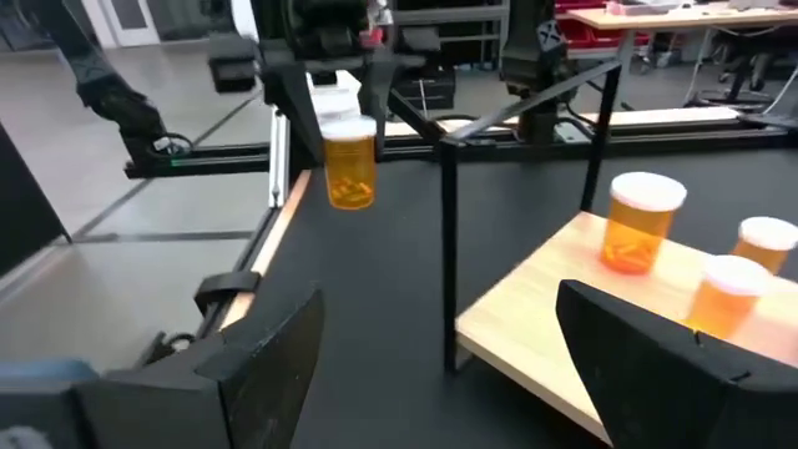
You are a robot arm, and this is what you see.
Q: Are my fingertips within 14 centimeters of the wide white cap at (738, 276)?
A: Nope.
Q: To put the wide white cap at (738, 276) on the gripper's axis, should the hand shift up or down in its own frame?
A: Down.
